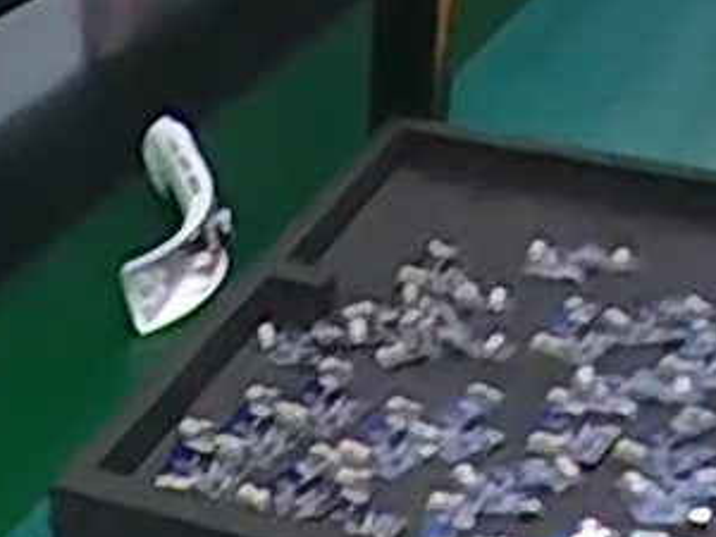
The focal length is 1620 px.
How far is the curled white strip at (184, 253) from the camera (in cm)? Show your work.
Edges: (183, 121), (146, 335)
True size ≈ 12.5 cm
Size in the image = √((183 - 146)² + (335 - 121)²) = 217 px
Distance = focal length · true size / size in the image = 1620 · 12.5 / 217 = 93.3 cm
